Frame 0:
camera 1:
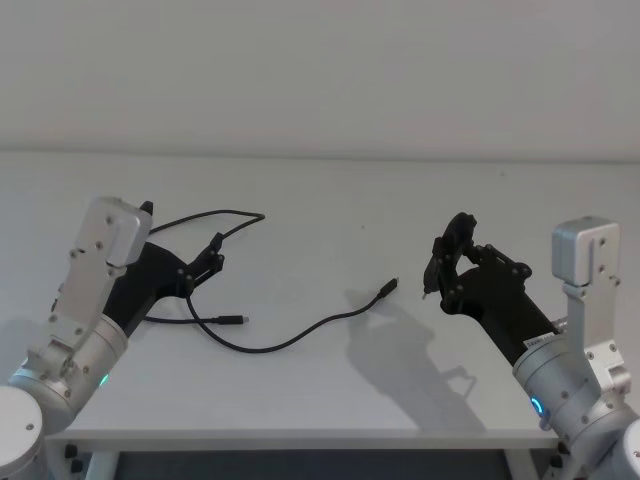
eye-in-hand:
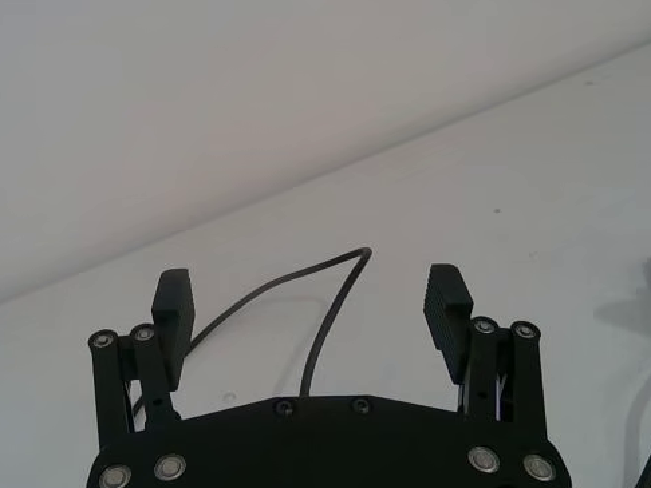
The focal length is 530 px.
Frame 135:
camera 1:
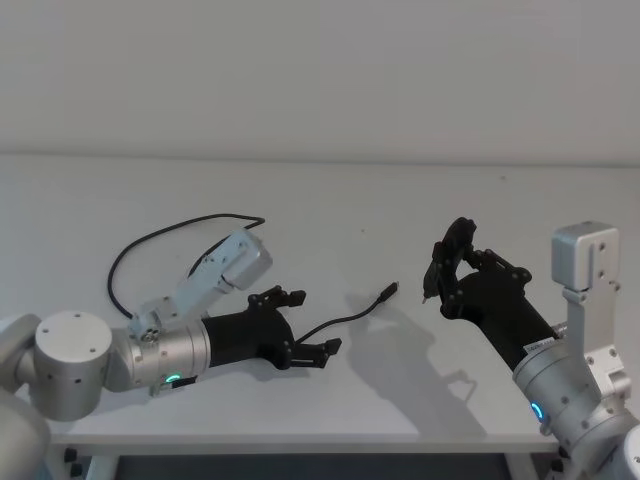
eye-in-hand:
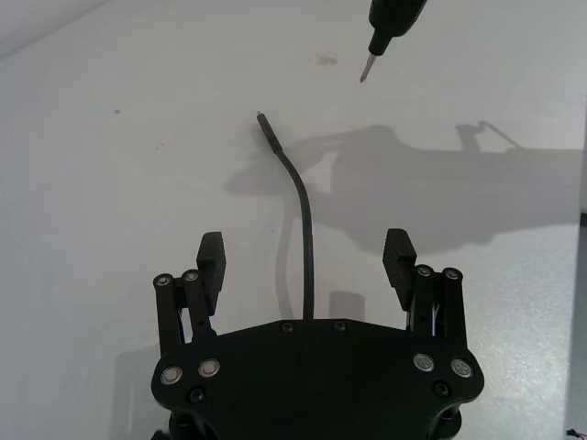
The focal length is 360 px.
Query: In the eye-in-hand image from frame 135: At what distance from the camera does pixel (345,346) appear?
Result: The z-distance from the camera to pixel (345,346) is 11.2 cm.
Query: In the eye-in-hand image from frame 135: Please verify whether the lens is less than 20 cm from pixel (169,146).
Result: no
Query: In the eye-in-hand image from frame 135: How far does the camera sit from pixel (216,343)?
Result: From the look of it, pixel (216,343) is 11.3 cm from the camera.
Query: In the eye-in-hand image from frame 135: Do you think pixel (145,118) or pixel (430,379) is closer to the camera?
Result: Comparing pixel (145,118) with pixel (430,379), the nearer to the camera is pixel (430,379).
